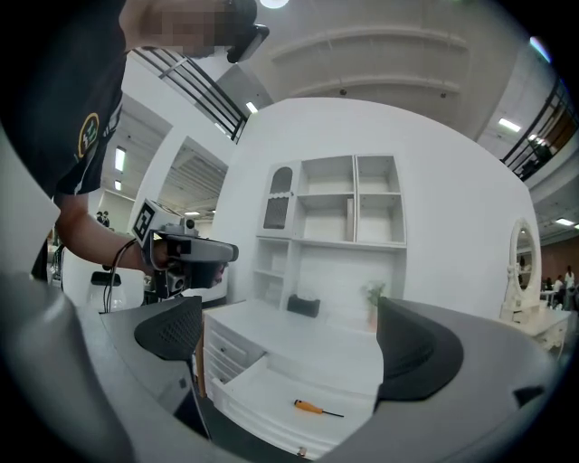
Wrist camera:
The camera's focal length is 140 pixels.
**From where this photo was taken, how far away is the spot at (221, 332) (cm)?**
It's 54.7 cm away.

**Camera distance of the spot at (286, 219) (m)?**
That's 0.961 m.

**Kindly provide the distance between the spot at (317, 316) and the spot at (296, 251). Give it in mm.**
Roughly 472 mm in a straight line.

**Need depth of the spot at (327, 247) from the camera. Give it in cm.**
About 102.8 cm.

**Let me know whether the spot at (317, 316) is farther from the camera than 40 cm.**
yes

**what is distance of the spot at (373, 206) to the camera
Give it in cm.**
Close to 91.5 cm.

